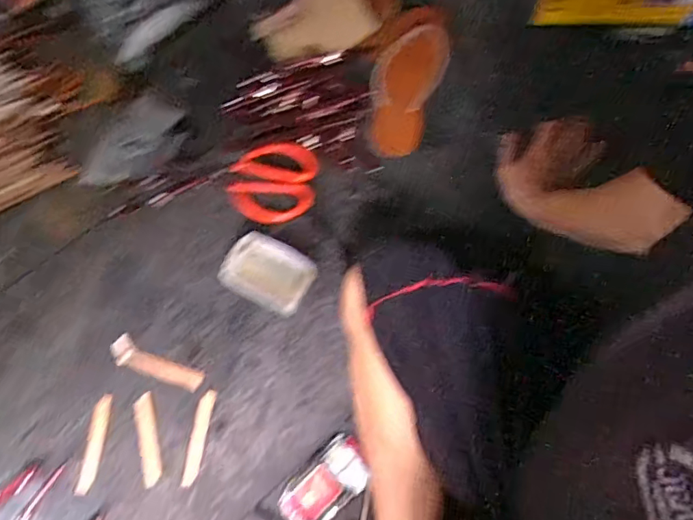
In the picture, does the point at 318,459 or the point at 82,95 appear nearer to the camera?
the point at 318,459

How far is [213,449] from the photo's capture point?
1.996 feet

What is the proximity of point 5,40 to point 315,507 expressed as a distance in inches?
33.57

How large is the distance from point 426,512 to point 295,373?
0.21m

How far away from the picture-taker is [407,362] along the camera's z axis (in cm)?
54.5

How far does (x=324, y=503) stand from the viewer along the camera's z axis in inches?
24.02

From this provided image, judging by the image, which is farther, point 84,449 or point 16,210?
point 16,210

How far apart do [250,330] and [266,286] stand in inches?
2.54

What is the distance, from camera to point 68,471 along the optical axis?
0.59m

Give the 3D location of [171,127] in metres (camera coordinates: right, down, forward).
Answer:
(-0.270, -0.205, 0.764)

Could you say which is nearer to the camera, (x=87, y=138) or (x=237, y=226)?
(x=237, y=226)

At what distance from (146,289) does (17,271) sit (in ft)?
0.64

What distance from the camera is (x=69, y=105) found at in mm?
785

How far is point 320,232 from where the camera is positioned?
2.322 feet

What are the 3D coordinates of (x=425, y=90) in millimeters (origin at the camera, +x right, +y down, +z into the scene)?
(119, -257, 781)

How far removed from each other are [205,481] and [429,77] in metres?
0.64

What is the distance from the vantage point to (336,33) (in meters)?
0.83

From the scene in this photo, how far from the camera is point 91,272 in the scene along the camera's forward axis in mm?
684

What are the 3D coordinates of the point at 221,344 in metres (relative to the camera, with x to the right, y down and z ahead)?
(-0.160, 0.107, 0.643)

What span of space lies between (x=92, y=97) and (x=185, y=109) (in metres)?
0.16

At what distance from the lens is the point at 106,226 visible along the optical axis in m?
0.70
